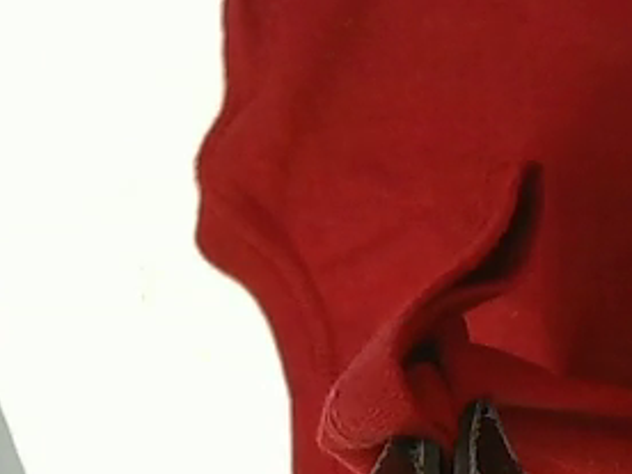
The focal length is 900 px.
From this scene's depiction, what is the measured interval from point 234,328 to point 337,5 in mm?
128

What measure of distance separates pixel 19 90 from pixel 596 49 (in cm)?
20.4

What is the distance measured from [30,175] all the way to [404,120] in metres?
0.16

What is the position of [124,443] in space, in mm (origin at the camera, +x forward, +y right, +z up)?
(388, -79, -87)

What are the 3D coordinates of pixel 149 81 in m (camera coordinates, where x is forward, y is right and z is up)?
(0.289, -0.049, 0.047)

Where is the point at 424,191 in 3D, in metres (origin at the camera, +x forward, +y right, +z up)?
(0.240, 0.029, 0.012)

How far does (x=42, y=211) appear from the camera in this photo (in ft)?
1.14

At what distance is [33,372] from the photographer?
1.317ft

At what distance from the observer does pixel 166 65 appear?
28.2 cm

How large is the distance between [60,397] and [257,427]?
4.25 inches

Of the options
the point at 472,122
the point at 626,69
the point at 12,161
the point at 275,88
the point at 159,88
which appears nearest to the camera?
the point at 626,69

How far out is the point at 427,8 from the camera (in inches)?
8.68

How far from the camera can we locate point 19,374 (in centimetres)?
40.8

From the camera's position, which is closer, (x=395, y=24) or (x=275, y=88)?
(x=395, y=24)

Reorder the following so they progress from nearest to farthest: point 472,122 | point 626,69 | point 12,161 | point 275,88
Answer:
1. point 626,69
2. point 472,122
3. point 275,88
4. point 12,161

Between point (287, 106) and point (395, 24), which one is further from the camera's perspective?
point (287, 106)

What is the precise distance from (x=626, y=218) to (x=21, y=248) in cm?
24.2

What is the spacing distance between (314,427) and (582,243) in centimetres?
13.0

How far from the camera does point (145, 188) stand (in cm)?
31.1

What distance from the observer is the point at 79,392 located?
1.277 feet

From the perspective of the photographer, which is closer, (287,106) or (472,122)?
(472,122)

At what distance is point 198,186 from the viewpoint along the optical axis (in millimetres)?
283

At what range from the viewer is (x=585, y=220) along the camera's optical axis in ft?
0.71
